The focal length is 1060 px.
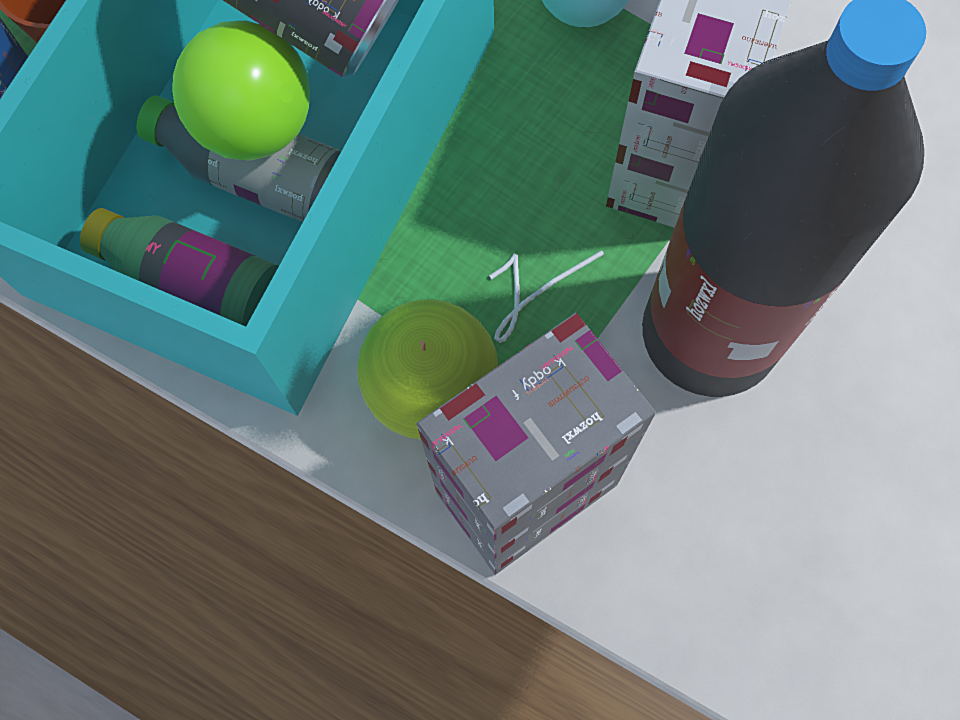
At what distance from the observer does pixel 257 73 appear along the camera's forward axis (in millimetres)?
584

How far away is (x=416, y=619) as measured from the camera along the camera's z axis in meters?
1.438

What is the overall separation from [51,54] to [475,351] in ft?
0.957

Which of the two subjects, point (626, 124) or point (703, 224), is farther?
point (626, 124)

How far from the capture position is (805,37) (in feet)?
2.399

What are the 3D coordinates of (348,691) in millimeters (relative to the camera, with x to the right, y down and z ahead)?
(-175, 442, 1411)

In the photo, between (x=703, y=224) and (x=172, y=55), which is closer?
(x=703, y=224)

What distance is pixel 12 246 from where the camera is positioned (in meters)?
0.559

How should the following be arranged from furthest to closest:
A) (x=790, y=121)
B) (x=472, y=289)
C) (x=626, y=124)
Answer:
(x=472, y=289) > (x=626, y=124) > (x=790, y=121)

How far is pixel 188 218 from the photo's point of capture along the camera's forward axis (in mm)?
692

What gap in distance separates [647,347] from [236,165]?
0.278 meters

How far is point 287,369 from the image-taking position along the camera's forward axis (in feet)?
1.959

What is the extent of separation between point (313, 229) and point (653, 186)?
21.6 centimetres

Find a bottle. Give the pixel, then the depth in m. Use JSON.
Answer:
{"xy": [787, 199], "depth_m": 0.424}

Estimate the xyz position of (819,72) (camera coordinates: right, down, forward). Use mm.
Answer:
(126, -107, 392)

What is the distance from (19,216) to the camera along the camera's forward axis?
627mm

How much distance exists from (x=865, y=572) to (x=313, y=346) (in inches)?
13.76

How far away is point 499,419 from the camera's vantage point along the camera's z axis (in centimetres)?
47.6
